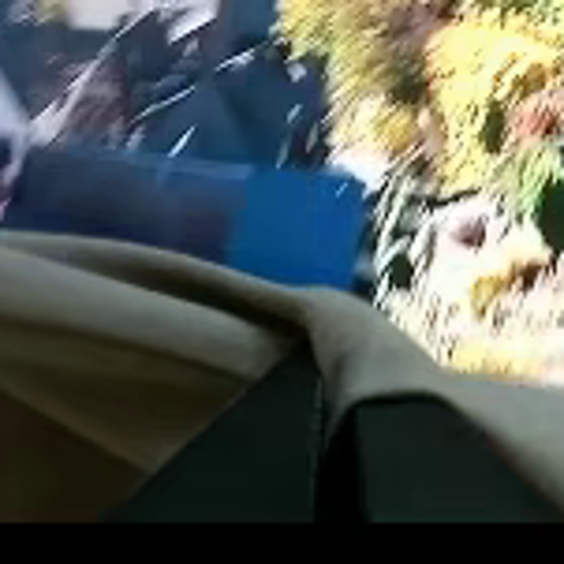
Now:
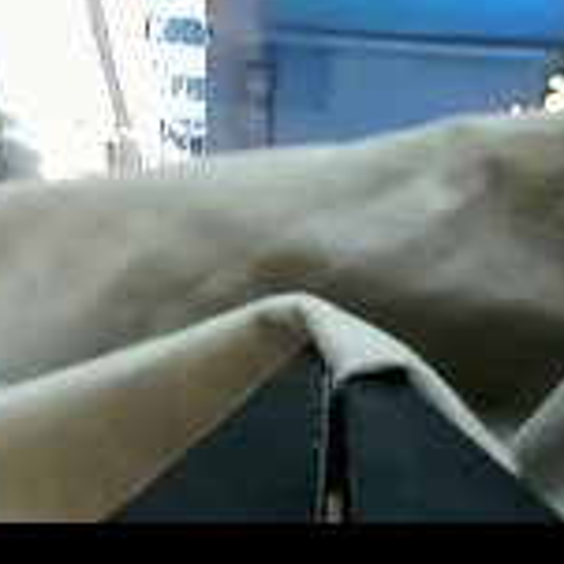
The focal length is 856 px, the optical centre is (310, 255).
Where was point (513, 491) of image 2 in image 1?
on the gripper
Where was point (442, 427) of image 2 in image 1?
on the gripper
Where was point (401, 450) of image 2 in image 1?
on the gripper
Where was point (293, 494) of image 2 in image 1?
on the gripper
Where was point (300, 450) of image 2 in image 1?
on the gripper
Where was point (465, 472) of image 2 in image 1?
on the gripper
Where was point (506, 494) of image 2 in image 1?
on the gripper
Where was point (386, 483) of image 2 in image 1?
on the gripper
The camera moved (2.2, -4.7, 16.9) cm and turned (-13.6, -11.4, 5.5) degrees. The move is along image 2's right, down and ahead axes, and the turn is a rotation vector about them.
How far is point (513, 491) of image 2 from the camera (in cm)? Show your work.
Same point in image 1: it moves with the camera, so can't triangulate
Depth ≈ 10.6 cm
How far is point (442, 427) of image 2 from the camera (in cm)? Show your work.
Same point in image 1: it moves with the camera, so can't triangulate
Depth ≈ 12.5 cm
